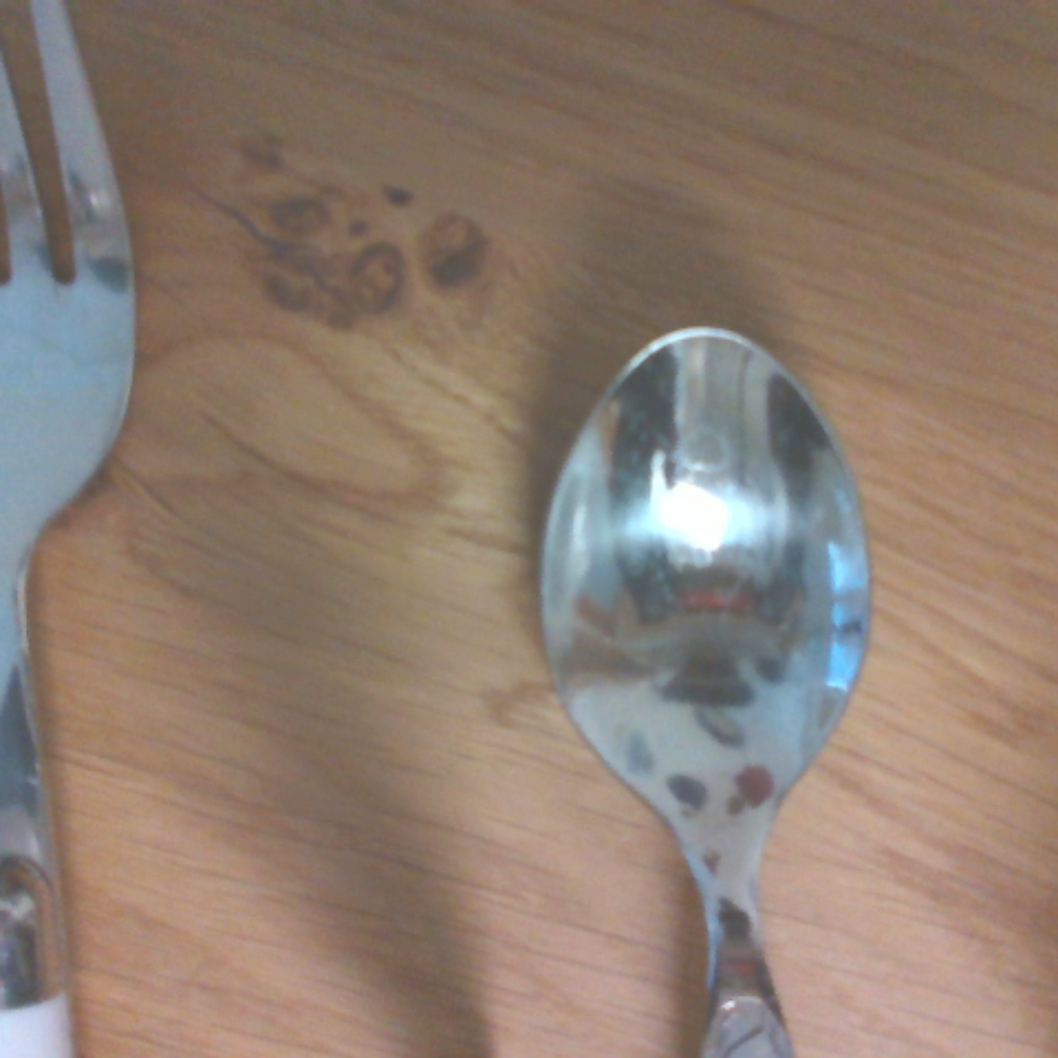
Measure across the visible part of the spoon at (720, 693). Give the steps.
Real span ~ 3.2 cm
Edges: (560, 693), (849, 693)
Apparent span = 849 - 560 = 289 px
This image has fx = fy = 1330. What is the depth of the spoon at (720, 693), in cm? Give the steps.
Depth = focal length * real span / apparent span = 1330 * 3.2 / 289 = 14.7 cm
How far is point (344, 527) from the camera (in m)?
0.160
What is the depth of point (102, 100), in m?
0.157
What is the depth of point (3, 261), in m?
0.156
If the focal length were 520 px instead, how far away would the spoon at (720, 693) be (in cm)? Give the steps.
Depth = focal length * real span / apparent span = 520 * 3.2 / 289 = 5.8 cm
